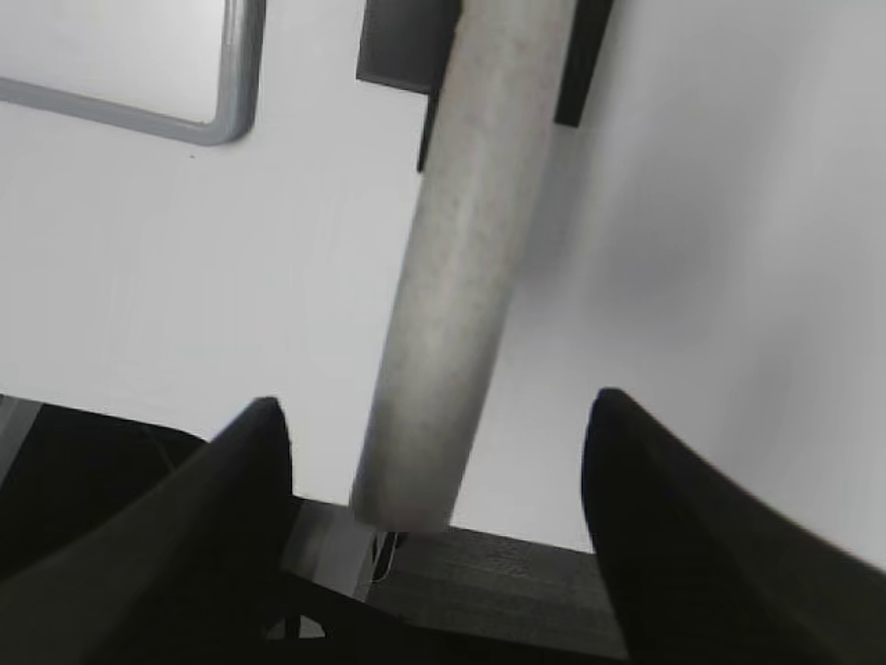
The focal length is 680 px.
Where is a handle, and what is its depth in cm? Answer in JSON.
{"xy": [469, 248], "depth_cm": 11.1}
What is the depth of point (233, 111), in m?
0.236
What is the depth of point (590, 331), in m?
0.275
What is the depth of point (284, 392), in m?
0.292
